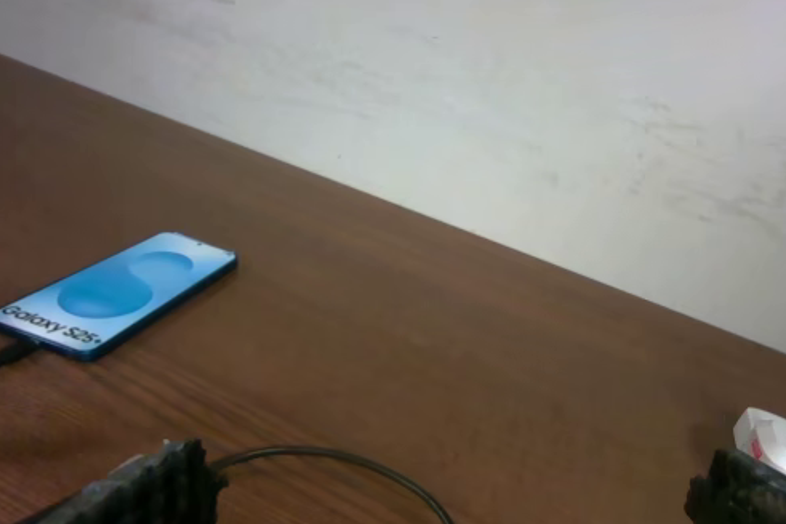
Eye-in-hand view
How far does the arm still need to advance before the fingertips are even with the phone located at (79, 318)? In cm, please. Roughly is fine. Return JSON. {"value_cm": 22}
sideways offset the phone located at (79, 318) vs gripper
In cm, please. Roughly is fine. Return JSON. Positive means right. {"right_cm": -25}
